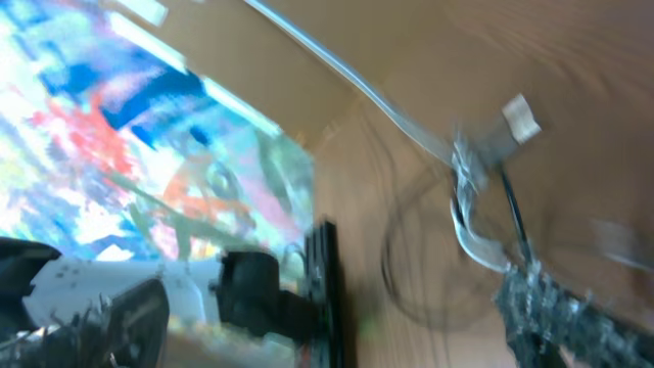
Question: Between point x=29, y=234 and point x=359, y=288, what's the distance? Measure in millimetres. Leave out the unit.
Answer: 1210

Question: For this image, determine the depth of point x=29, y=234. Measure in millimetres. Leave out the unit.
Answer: 1088

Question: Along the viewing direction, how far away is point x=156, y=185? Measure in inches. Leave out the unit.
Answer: 39.4

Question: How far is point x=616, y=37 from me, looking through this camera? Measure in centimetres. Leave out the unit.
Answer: 33.2

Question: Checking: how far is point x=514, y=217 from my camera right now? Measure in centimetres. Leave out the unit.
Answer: 31.8

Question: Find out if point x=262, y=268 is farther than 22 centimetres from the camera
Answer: Yes.

